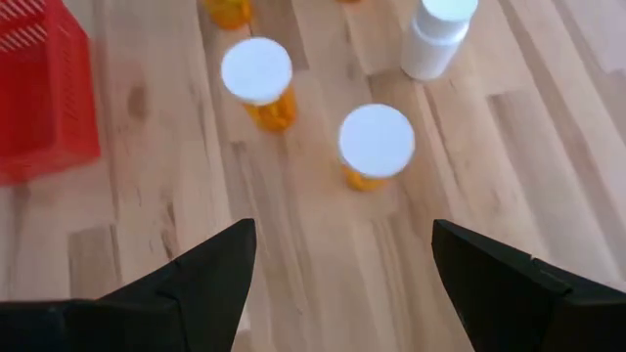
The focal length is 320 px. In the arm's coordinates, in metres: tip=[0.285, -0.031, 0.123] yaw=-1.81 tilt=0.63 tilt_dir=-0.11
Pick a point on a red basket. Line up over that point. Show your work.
Red basket: pixel (35, 127)
Where the gripper would land: (347, 248)
Gap right in the image ≈ -0.266 m
Gap up in the image ≈ 0.100 m
Image right, in the arm's axes = (cos(yaw), sin(yaw)) = (cos(-1.81), sin(-1.81)) = (-0.237, -0.972)
Image up, in the arm's axes = (-sin(yaw), cos(yaw)) = (0.972, -0.237)
Move = gap right · image right + gap up · image up = -0.266 · (-0.237, -0.972) + 0.100 · (0.972, -0.237) = (0.160, 0.235) m
New position = tip + move = (0.285, -0.031) + (0.160, 0.235) = (0.445, 0.204) m
Length of the move = √(0.160² + 0.235²) = 0.284 m
Lined up already (within 0.02 m)? 0.284 ≥ 0.02, so no
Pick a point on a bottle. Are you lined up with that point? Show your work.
Bottle: pixel (435, 33)
Where the gripper would land: (347, 248)
Gap right in the image ≈ 0.060 m
Gap up in the image ≈ 0.136 m
Image right, in the arm's axes = (cos(yaw), sin(yaw)) = (cos(-1.81), sin(-1.81)) = (-0.237, -0.972)
Image up, in the arm's axes = (-sin(yaw), cos(yaw)) = (0.972, -0.237)
Move = gap right · image right + gap up · image up = 0.060 · (-0.237, -0.972) + 0.136 · (0.972, -0.237) = (0.118, -0.091) m
New position = tip + move = (0.285, -0.031) + (0.118, -0.091) = (0.403, -0.122) m
Length of the move = √(0.118² + (-0.091)²) = 0.149 m
Lined up (within 0.02 m)? 0.149 ≥ 0.02, so no
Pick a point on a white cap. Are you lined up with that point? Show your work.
White cap: pixel (377, 136)
Where the gripper would land: (347, 248)
Gap right in the image ≈ 0.018 m
Gap up in the image ≈ 0.061 m
Image right, in the arm's axes = (cos(yaw), sin(yaw)) = (cos(-1.81), sin(-1.81)) = (-0.237, -0.972)
Image up, in the arm's axes = (-sin(yaw), cos(yaw)) = (0.972, -0.237)
Move = gap right · image right + gap up · image up = 0.018 · (-0.237, -0.972) + 0.061 · (0.972, -0.237) = (0.055, -0.032) m
New position = tip + move = (0.285, -0.031) + (0.055, -0.032) = (0.340, -0.063) m
Length of the move = √(0.055² + (-0.032)²) = 0.064 m
Lined up (within 0.02 m)? 0.064 ≥ 0.02, so no
